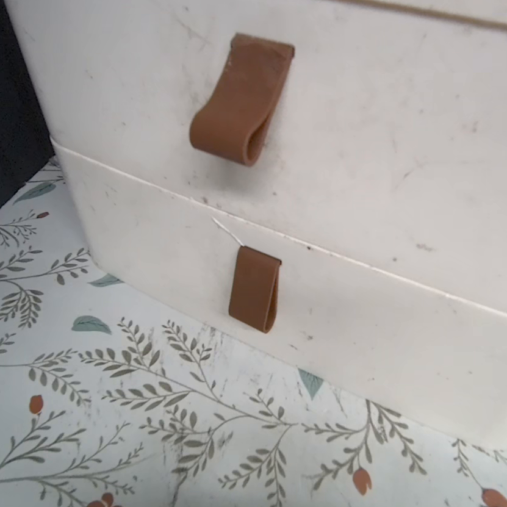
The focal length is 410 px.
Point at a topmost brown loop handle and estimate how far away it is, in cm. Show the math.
Pixel: (230, 125)
Edges: (219, 156), (260, 38)
Apparent span = sqrt((260 - 219)^2 + (156 - 38)^2) = 125 px
True span: about 3.6 cm
Depth = focal length * true span / apparent span = 410 * 3.6 / 125 = 11.8 cm
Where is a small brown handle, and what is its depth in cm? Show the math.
Pixel: (255, 277)
Edges: (249, 325), (262, 252)
Apparent span = sqrt((262 - 249)^2 + (325 - 252)^2) = 74 px
True span: about 3.5 cm
Depth = focal length * true span / apparent span = 410 * 3.5 / 74 = 19.4 cm
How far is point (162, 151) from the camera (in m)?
0.173
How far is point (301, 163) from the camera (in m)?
0.144
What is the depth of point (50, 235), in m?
0.280
